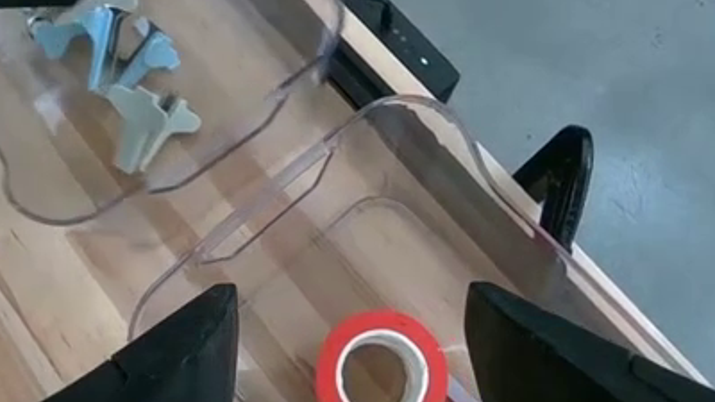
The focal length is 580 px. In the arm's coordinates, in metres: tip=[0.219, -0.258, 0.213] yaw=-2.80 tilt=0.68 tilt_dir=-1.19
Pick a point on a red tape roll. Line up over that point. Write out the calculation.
Red tape roll: pixel (383, 376)
Where the gripper would land: (337, 359)
Offset right in the image ≈ 0.027 m
Offset up in the image ≈ -0.005 m
Image right, in the arm's axes = (cos(yaw), sin(yaw)) = (cos(-2.80), sin(-2.80)) = (-0.942, -0.335)
Image up, in the arm's axes = (-sin(yaw), cos(yaw)) = (0.335, -0.942)
Move = offset right × image right + offset up × image up = 0.027 × (-0.942, -0.335) + (-0.005) × (0.335, -0.942) = (-0.027, -0.004) m
Goal = tip + move = (0.219, -0.258) + (-0.027, -0.004) = (0.192, -0.262) m
Distance to move = √((-0.027)² + (-0.004)²) = 0.027 m
Lined up before moving (within 0.02 m)? 0.027 ≥ 0.02, so no
